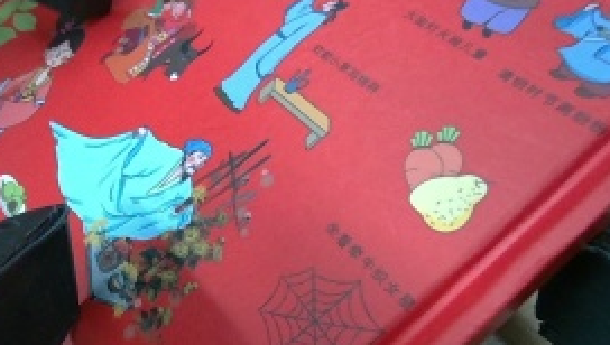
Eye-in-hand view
Depth-wise, point (218,21) or point (575,312): which comes first? -> point (575,312)
How far back from the lens is point (436,193)? Measure in centimeters. -> 7.5
Find the depth of point (395,187). Measure in centimeters. -> 7.7
What's the range from the camera to point (344,220)? Measure in centimeters. -> 7.7
What is the distance between the camera and point (570,61)? Measure in centimeters. -> 8.0
What distance separates point (436,193) from point (478,238)? Measure in centimeters. -> 0.9
depth of point (478,238)
Measure in centimeters. -> 7.1
